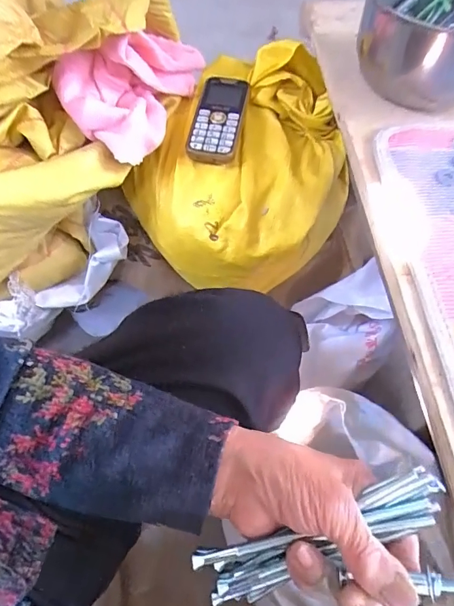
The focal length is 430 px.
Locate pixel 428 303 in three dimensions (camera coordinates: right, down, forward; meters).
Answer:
(0.160, 0.001, 0.341)

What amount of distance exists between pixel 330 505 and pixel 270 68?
0.549 metres

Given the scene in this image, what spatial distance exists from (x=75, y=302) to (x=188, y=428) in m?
0.359

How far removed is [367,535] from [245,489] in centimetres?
7.3

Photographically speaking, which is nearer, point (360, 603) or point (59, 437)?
point (360, 603)

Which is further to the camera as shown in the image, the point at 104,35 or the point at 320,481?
the point at 104,35

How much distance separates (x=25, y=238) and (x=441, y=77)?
1.608 feet

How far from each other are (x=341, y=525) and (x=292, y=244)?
13.16 inches

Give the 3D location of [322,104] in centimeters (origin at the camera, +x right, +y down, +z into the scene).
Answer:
(12.4, -25.7, 55.7)

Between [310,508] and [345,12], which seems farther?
[345,12]

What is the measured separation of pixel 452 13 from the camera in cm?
56.9

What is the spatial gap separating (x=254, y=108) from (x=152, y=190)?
0.169m

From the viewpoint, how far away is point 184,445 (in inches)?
11.02

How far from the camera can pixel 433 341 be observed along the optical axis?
32.6 centimetres

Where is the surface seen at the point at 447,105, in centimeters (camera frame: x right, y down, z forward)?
(24.7, -22.2, 48.1)

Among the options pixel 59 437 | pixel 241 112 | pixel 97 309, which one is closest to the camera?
pixel 59 437

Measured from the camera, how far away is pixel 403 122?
458 mm

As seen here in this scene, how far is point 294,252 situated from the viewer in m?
0.517

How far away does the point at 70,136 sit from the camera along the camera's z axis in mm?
487

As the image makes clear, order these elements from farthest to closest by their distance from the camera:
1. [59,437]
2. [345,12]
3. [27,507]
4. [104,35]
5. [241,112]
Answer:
[345,12] > [241,112] > [104,35] > [27,507] > [59,437]

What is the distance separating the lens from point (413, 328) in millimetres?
337

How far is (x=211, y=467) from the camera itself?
0.894 ft

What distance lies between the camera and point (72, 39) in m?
0.439
